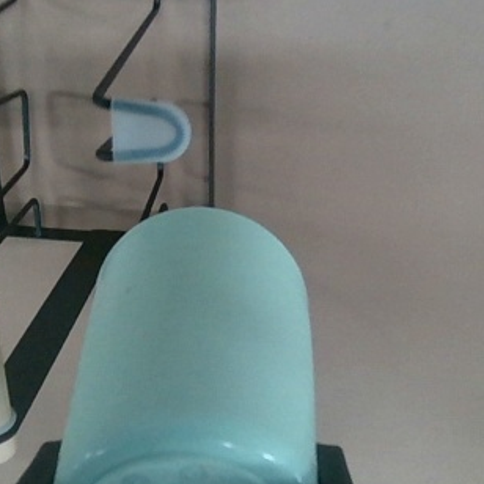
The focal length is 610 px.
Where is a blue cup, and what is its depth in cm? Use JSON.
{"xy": [186, 481], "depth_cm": 12.1}
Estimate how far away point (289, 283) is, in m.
0.175
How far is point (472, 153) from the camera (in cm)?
33.9
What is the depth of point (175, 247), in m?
0.172
